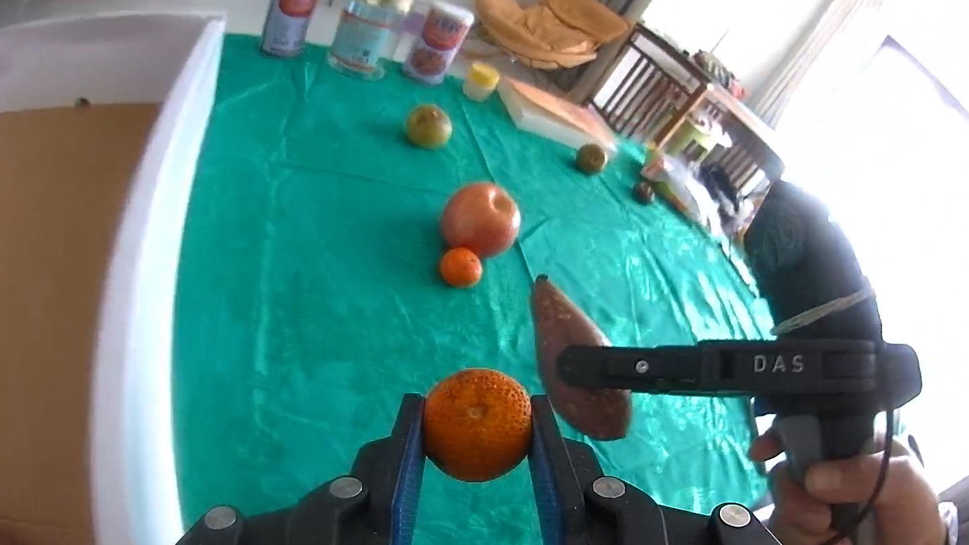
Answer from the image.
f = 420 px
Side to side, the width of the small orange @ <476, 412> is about 30 mm.
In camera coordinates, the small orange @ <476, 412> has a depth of 113 mm.
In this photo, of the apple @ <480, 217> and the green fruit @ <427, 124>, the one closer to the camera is the apple.
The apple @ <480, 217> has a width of 66 mm.
